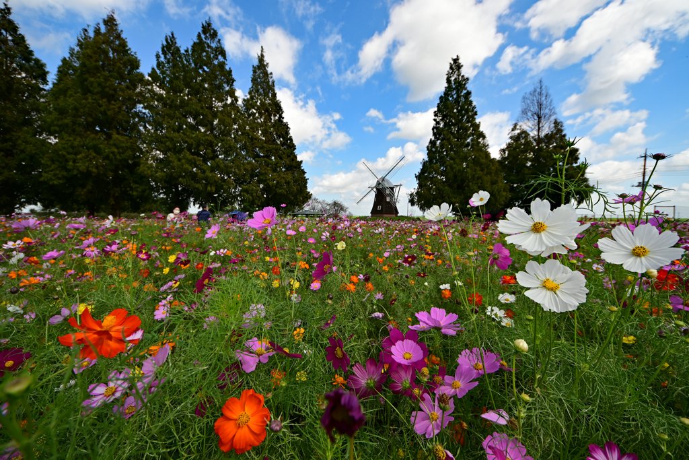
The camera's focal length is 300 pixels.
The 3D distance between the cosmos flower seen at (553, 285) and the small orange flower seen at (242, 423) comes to 30.2 centimeters.
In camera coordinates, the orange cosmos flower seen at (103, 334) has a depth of 24.3 centimeters.
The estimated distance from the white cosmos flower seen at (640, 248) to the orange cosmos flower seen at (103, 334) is 47.8 centimeters.
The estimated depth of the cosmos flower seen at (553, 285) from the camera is 27.5 centimeters.
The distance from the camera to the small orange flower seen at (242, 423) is 26.5 centimeters.
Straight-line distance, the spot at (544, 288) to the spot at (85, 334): 38.6 centimeters.
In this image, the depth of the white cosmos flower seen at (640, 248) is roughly 28.5 centimeters.
